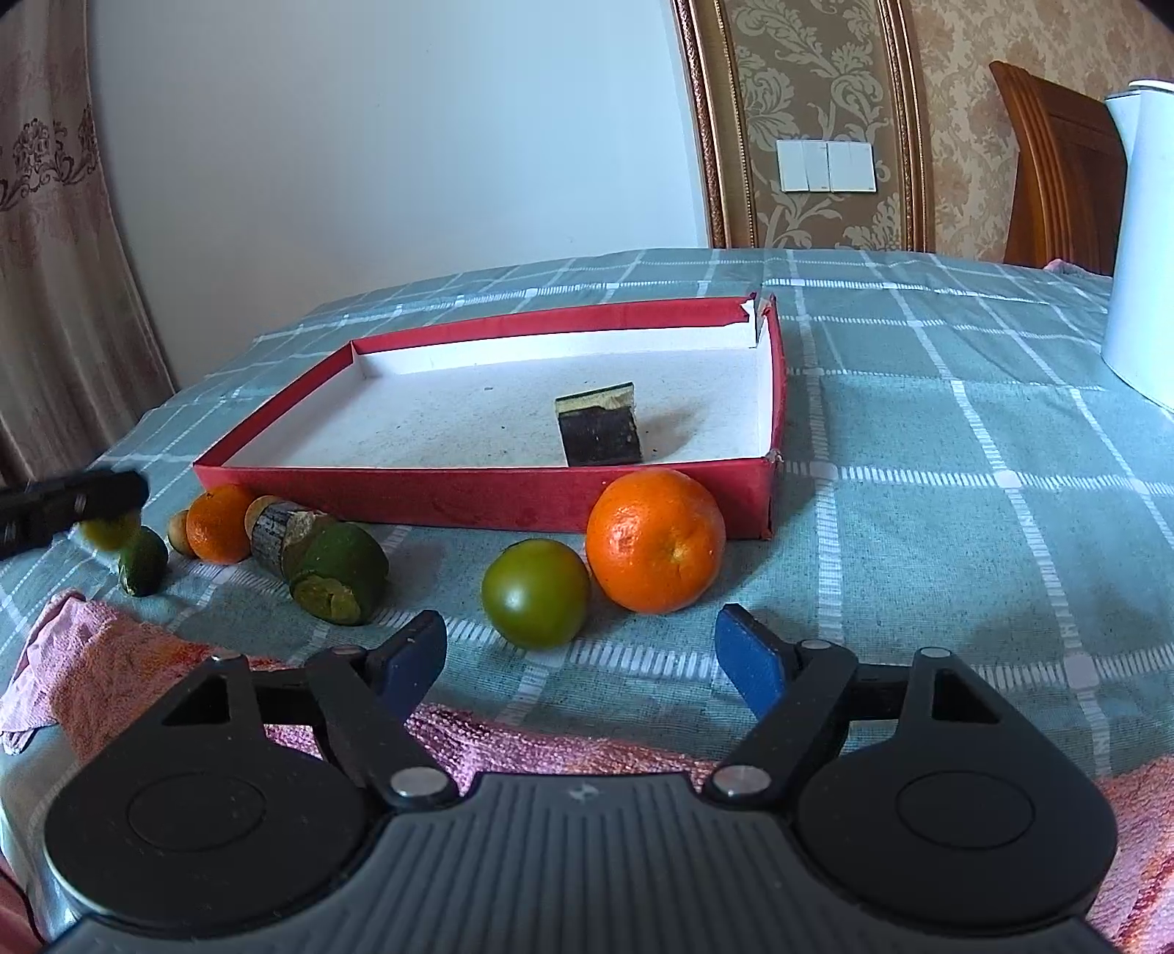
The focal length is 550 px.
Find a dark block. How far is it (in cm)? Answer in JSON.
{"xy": [599, 426], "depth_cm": 23.2}
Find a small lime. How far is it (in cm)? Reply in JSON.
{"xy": [144, 562], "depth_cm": 22.0}
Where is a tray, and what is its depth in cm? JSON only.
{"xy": [485, 492], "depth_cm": 21.3}
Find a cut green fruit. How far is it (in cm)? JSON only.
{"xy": [338, 573], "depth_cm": 18.1}
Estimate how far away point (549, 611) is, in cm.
16.0
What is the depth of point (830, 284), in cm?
44.8
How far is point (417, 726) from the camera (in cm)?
13.3
